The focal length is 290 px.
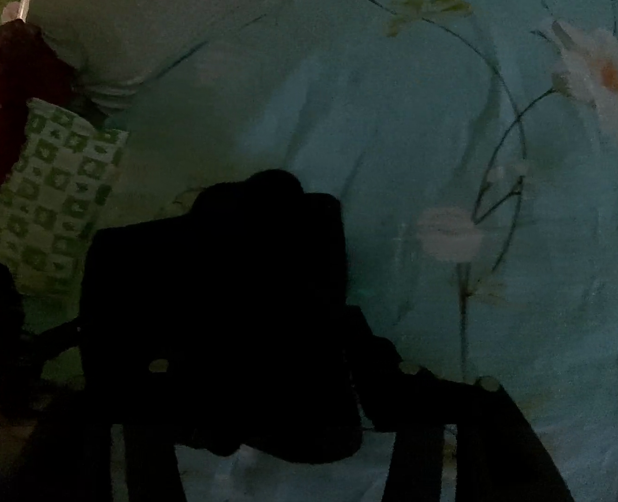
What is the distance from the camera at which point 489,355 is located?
99 millimetres

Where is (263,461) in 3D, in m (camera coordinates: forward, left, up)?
(0.135, 0.024, -0.125)

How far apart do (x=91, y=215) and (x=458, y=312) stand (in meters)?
0.50

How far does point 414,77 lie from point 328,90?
2.35 inches

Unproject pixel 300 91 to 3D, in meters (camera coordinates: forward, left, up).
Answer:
(0.185, 0.004, 0.115)

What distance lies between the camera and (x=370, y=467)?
4.21 inches

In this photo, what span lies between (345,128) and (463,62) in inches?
3.53

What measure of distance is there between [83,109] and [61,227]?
287mm

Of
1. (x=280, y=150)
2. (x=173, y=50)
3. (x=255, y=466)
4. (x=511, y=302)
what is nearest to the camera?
(x=511, y=302)

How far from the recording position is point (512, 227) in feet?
0.35

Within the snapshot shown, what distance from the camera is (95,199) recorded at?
0.37 m

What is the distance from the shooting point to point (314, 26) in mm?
183

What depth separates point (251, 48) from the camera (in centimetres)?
21.8

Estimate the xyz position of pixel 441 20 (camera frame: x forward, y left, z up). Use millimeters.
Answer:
(131, -94, 152)

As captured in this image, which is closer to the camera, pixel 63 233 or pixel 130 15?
pixel 130 15

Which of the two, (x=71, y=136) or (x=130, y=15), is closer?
(x=130, y=15)

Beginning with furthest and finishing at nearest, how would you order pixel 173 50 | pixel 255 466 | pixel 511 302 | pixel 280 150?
pixel 173 50, pixel 280 150, pixel 255 466, pixel 511 302

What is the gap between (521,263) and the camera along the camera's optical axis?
0.333ft

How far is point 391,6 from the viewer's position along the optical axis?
147mm

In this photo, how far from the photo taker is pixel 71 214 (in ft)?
1.13

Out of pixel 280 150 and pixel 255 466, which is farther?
pixel 280 150

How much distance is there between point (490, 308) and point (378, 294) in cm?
5.4

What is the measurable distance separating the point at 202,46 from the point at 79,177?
11.42 inches
